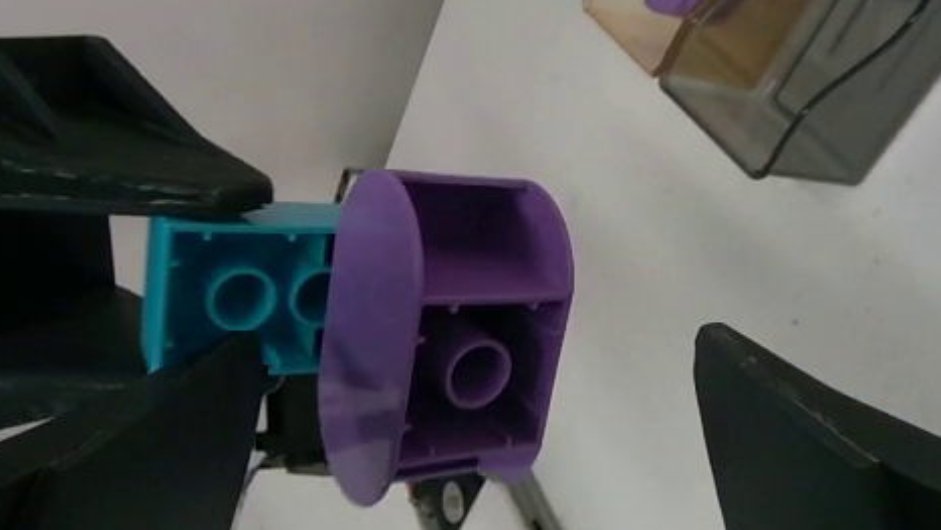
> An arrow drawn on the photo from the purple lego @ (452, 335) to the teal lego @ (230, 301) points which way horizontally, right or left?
Left.
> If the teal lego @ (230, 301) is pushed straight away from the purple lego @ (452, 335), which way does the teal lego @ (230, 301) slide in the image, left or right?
Left.
